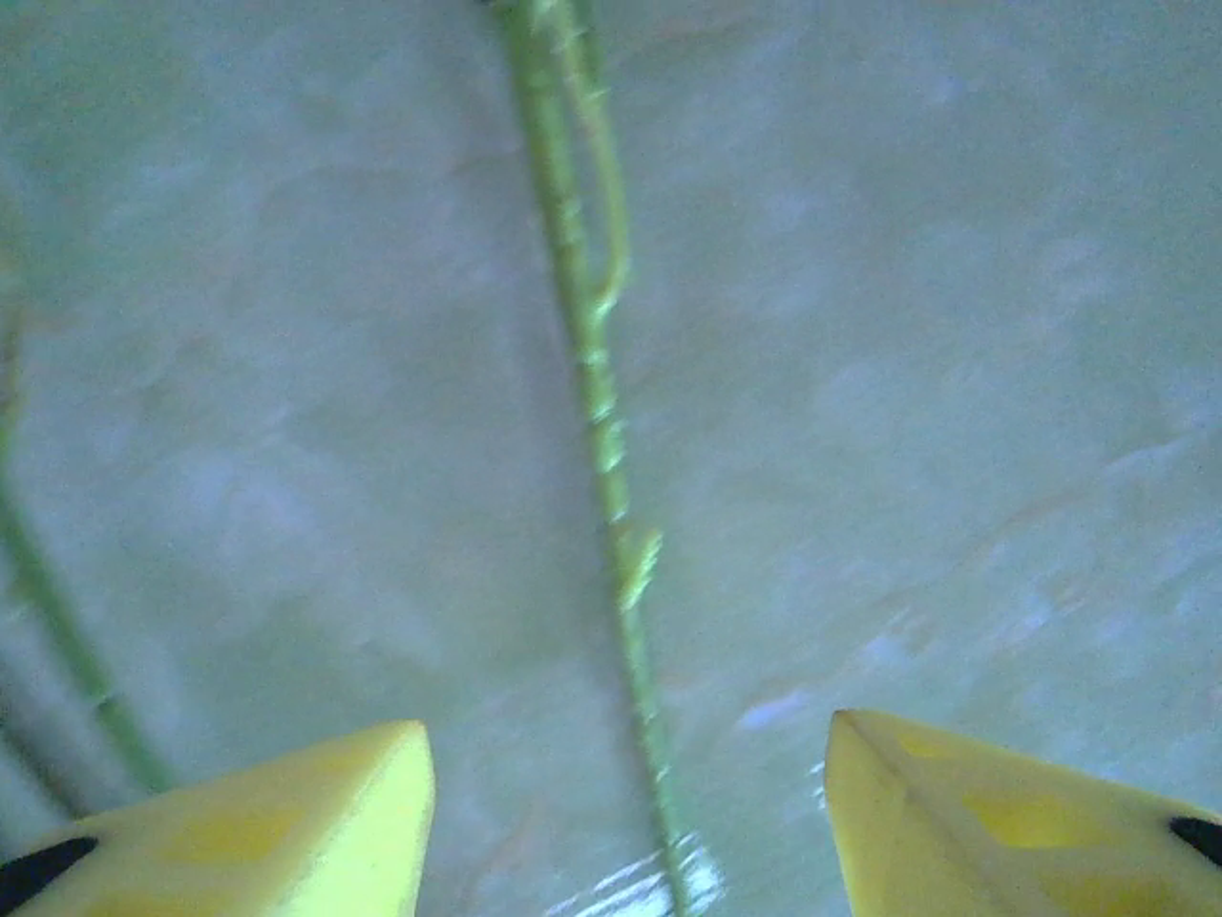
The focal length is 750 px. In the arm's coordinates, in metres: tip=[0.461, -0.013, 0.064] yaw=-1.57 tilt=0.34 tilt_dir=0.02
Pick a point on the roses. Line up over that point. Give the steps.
Roses: at (592, 383)
Where the gripper would land: (630, 624)
Offset right in the image ≈ -0.006 m
Offset up in the image ≈ 0.047 m
Image right, in the arm's axes = (cos(yaw), sin(yaw)) = (cos(-1.57), sin(-1.57)) = (0.001, -1.000)
Image up, in the arm's axes = (-sin(yaw), cos(yaw)) = (1.000, 0.001)
Move = offset right × image right + offset up × image up = -0.006 × (0.001, -1.000) + 0.047 × (1.000, 0.001) = (0.047, 0.006) m
Goal = tip + move = (0.461, -0.013) + (0.047, 0.006) = (0.508, -0.007) m
Distance to move = √(0.047² + 0.006²) = 0.047 m
Lined up before moving (within 0.02 m)? 0.047 ≥ 0.02, so no
